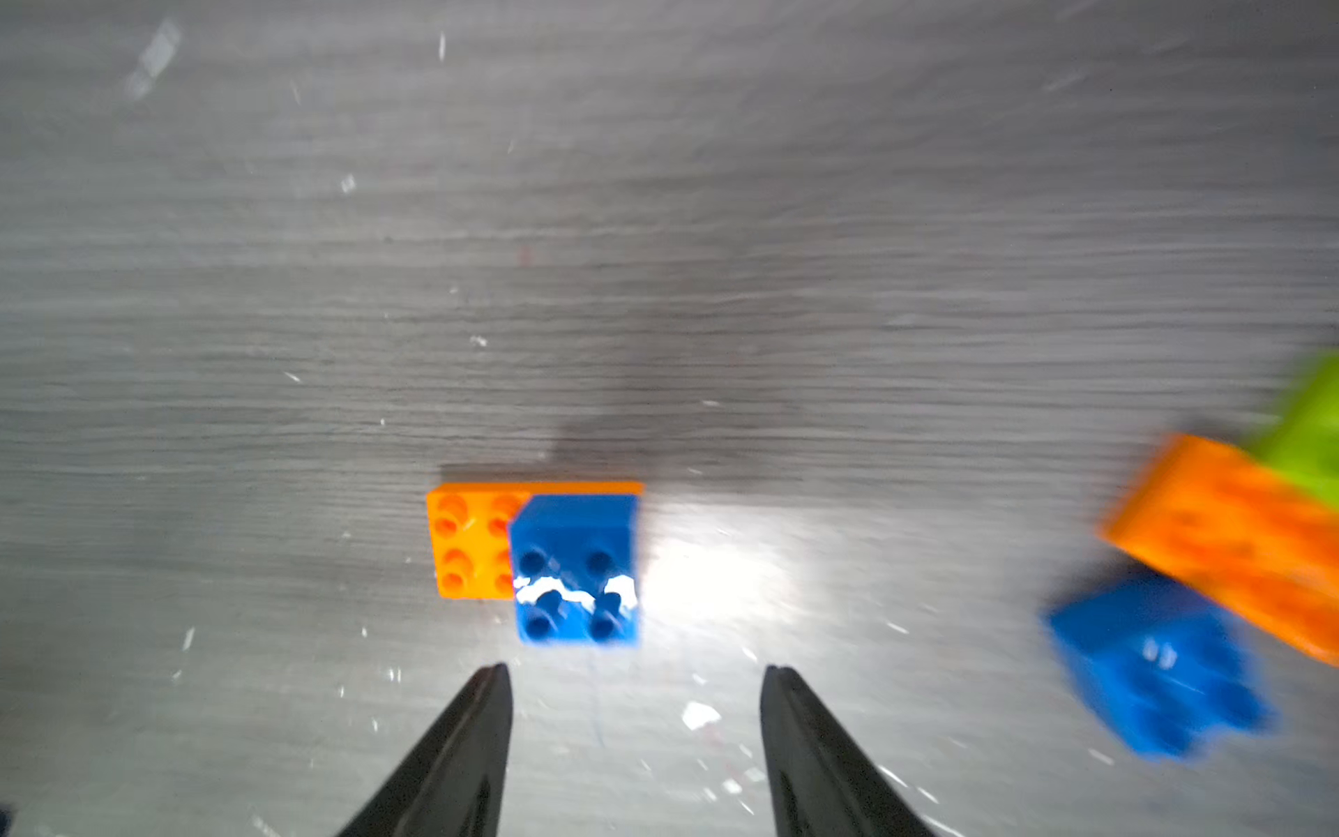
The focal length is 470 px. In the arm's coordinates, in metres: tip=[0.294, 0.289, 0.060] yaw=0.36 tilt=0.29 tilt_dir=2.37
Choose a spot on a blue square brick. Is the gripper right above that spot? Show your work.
Blue square brick: at (577, 572)
Going straight down, the gripper lands at: (677, 565)
Error right in the picture ≈ -0.022 m
Error up in the picture ≈ 0.013 m
Picture right, in the arm's axes = (cos(yaw), sin(yaw)) = (cos(0.36), sin(0.36)) = (0.936, 0.352)
Picture up, in the arm's axes = (-sin(yaw), cos(yaw)) = (-0.352, 0.936)
Move = error right × picture right + error up × picture up = -0.022 × (0.936, 0.352) + 0.013 × (-0.352, 0.936) = (-0.025, 0.004) m
Goal = tip + move = (0.294, 0.289) + (-0.025, 0.004) = (0.269, 0.293) m
Length of the move = √((-0.025)² + 0.004²) = 0.025 m
Lined up (within 0.02 m)? 0.025 ≥ 0.02, so no
